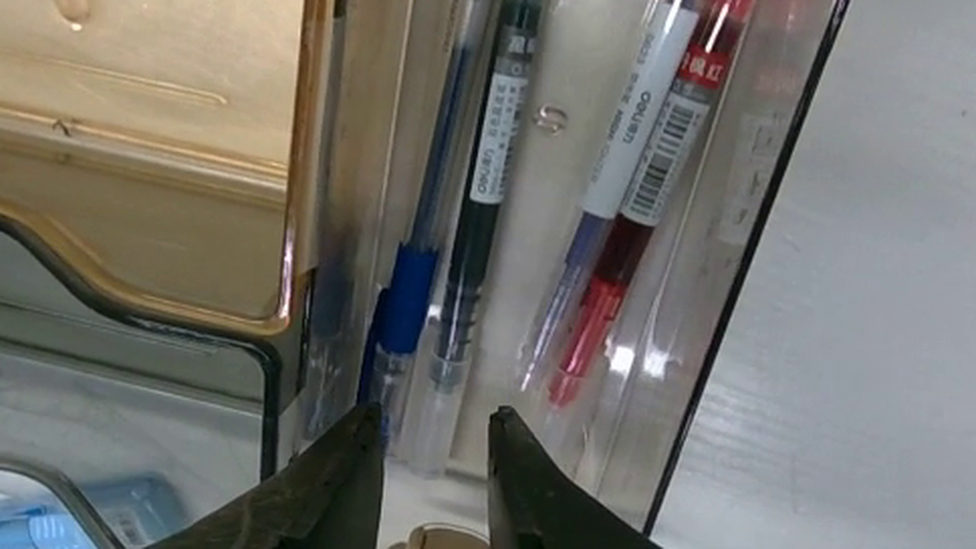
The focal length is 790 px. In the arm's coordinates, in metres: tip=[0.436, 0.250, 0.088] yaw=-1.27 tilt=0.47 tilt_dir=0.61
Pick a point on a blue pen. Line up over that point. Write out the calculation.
Blue pen: pixel (402, 305)
Going straight down, the gripper lands at: (478, 300)
Error right in the picture ≈ -0.020 m
Error up in the picture ≈ -0.002 m
Picture right, in the arm's axes = (cos(yaw), sin(yaw)) = (cos(-1.27), sin(-1.27)) = (0.296, -0.955)
Picture up, in the arm's axes = (-sin(yaw), cos(yaw)) = (0.955, 0.296)
Move = error right × picture right + error up × picture up = -0.020 × (0.296, -0.955) + (-0.002) × (0.955, 0.296) = (-0.008, 0.019) m
Goal = tip + move = (0.436, 0.250) + (-0.008, 0.019) = (0.428, 0.269) m
Distance to move = √((-0.008)² + 0.019²) = 0.021 m
Lined up before the move (within 0.02 m)? 0.021 ≥ 0.02, so no
